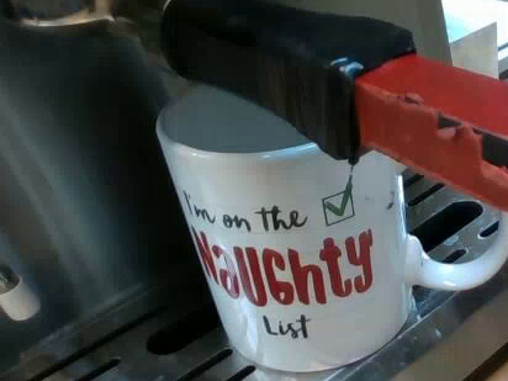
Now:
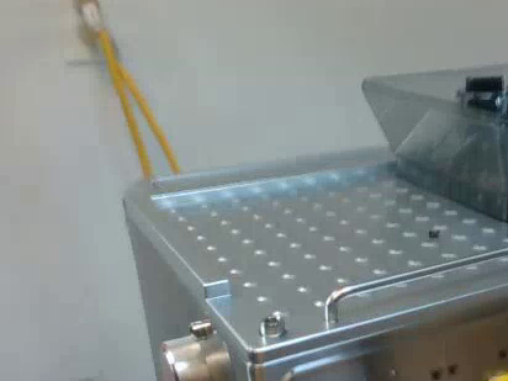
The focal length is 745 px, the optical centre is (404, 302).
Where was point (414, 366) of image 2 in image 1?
out of view
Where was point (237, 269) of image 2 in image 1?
out of view
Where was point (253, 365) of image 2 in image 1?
out of view
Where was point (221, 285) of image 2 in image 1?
out of view
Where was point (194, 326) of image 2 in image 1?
out of view
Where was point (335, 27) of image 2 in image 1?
out of view
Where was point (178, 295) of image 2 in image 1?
out of view
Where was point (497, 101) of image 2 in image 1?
out of view
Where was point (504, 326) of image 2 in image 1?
out of view
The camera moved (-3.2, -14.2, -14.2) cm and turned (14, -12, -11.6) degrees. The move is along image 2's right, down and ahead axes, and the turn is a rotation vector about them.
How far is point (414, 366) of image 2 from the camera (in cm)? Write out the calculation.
In image 1: out of view, so can't triangulate
Depth ≈ 29.7 cm
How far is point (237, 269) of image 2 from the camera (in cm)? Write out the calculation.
In image 1: out of view, so can't triangulate
Depth ≈ 33.7 cm
